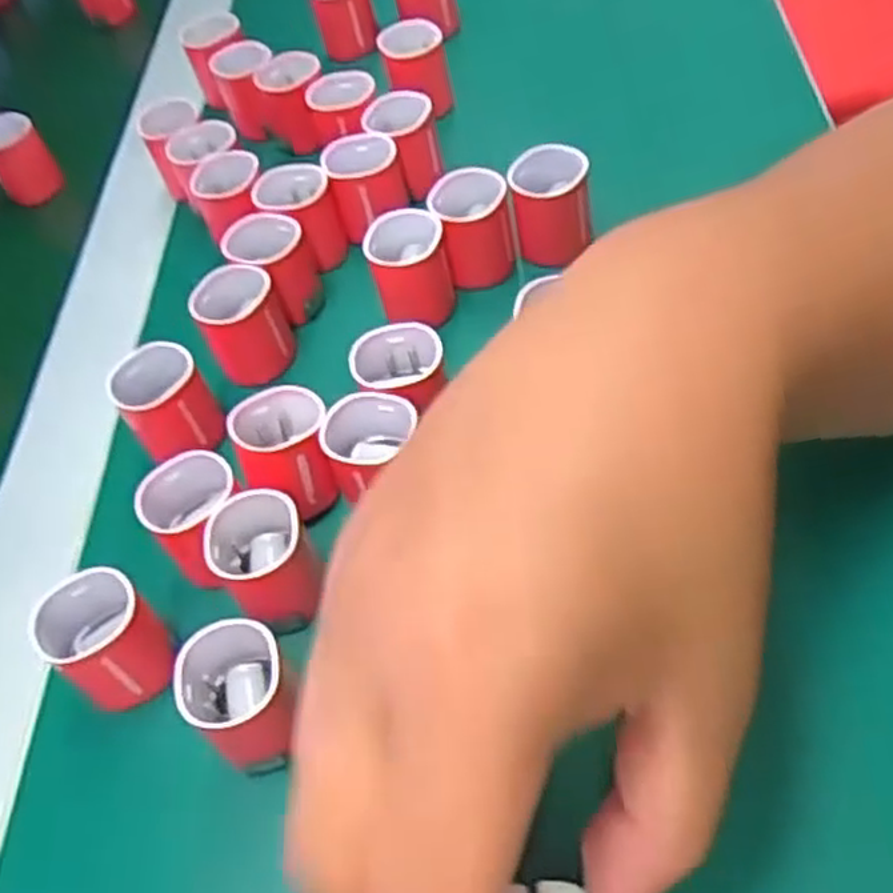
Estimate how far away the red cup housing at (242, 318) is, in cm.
35.2
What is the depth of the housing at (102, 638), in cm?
27.8
